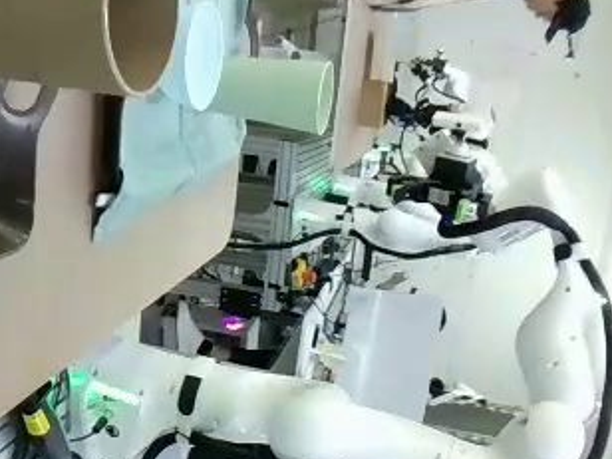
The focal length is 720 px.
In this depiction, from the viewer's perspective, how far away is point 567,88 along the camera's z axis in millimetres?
4660

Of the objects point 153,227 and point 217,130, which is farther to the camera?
point 217,130

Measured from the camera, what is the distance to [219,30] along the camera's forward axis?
2.520 ft

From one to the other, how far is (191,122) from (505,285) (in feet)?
13.378

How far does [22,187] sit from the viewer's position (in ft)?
1.655

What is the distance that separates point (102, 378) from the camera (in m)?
0.994

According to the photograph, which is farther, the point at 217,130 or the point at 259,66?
the point at 217,130

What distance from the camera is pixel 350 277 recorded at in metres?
3.182

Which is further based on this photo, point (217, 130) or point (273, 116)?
point (217, 130)

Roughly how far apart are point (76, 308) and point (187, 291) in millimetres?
2016

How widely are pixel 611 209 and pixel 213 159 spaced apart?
4.659m

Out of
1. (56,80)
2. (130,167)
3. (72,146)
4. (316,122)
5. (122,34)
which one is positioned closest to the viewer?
(56,80)

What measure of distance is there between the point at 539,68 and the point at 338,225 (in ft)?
8.641

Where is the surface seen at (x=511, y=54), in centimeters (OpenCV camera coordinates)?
(139.4, -119.4, 466.4)

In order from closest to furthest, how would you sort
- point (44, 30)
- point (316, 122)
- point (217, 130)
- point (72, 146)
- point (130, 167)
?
point (44, 30), point (72, 146), point (130, 167), point (316, 122), point (217, 130)

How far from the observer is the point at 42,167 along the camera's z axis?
56.4 cm

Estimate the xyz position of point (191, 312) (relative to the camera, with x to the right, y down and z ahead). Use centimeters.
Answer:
(-48.3, 35.2, 301.7)

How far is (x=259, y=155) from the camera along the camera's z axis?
2.526 m

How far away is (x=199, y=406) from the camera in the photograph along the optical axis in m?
0.985

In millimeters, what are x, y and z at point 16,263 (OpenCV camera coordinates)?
(-230, 23, 543)

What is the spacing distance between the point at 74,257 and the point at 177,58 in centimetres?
21.7

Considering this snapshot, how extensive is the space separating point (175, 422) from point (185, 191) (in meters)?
0.337

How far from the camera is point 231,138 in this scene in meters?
0.990
